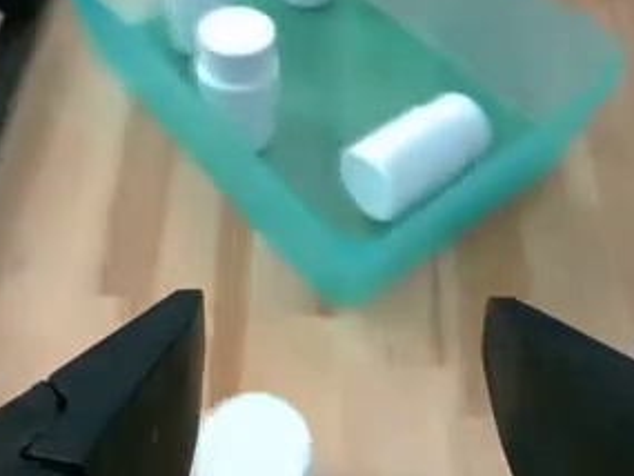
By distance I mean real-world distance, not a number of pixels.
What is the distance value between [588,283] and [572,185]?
61 millimetres

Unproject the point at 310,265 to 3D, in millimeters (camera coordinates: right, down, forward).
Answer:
(-3, 12, 332)

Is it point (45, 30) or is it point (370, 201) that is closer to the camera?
point (370, 201)

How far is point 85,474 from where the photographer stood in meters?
0.06

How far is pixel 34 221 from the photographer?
1.189ft

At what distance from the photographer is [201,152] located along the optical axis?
36.4 centimetres

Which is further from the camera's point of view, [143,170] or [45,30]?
[45,30]

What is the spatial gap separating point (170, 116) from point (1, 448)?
1.076 feet

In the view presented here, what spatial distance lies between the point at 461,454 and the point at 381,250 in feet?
0.30

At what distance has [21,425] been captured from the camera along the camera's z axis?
0.07m

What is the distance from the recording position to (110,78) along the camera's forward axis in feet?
1.38

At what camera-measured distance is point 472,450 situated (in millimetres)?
308

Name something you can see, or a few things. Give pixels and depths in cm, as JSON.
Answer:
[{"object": "standing pill bottle", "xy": [250, 461], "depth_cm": 22.9}]

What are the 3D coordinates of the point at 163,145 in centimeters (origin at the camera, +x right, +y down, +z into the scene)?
(-8.5, -5.1, 39.4)

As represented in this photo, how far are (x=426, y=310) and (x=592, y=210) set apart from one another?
111 mm

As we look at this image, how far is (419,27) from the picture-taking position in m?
0.45

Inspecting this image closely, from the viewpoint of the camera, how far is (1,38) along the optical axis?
417 mm

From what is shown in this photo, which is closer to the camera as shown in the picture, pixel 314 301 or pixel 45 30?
pixel 314 301
